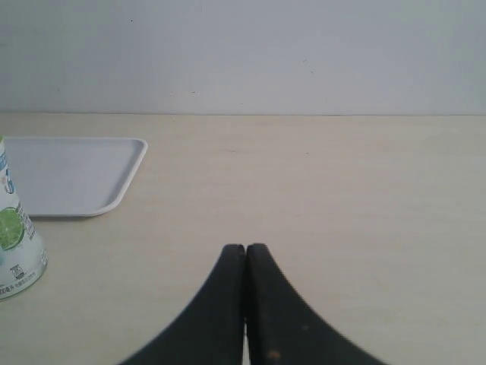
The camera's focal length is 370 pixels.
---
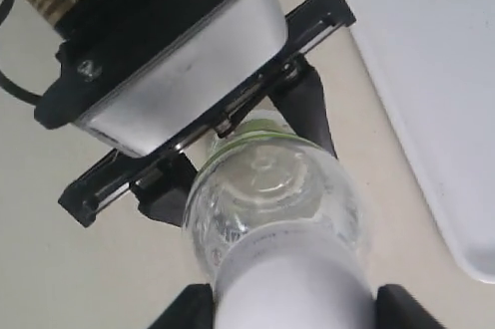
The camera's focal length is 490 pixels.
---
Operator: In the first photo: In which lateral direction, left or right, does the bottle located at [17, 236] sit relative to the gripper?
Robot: Should be left.
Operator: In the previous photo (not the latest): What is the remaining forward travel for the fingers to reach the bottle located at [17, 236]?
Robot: About 19.0cm along the axis.
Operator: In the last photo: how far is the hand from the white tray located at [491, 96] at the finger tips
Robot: It measures 28.0cm.
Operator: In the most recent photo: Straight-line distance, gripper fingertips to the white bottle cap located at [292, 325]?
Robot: That's about 2.6cm.
